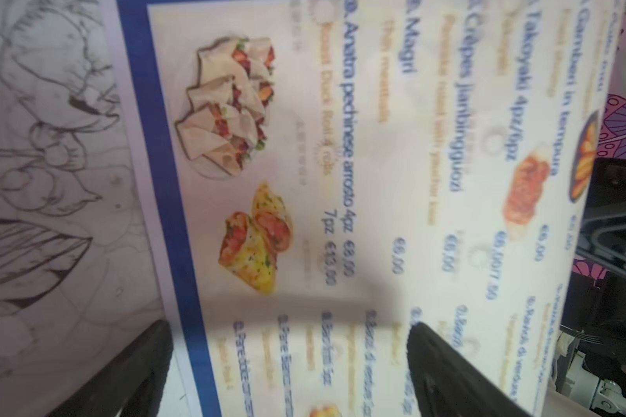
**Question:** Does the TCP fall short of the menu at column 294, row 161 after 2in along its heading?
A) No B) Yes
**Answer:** A) No

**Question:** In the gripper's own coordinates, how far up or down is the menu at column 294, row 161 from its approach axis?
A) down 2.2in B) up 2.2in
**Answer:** B) up 2.2in

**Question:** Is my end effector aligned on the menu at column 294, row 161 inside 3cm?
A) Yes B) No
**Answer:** B) No

